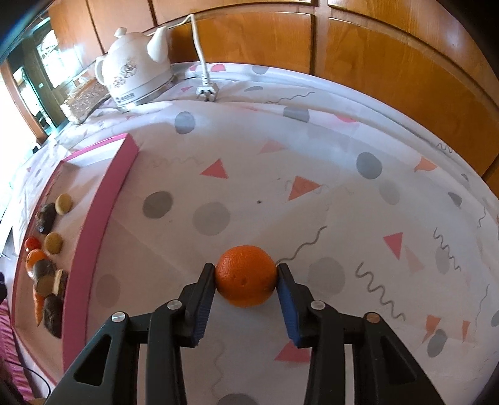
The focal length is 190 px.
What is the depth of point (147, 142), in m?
0.216
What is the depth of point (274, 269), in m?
0.110
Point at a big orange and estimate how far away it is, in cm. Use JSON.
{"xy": [246, 272], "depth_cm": 10.3}
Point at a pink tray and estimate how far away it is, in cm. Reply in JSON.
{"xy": [92, 174], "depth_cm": 20.4}
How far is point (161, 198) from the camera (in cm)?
16.9
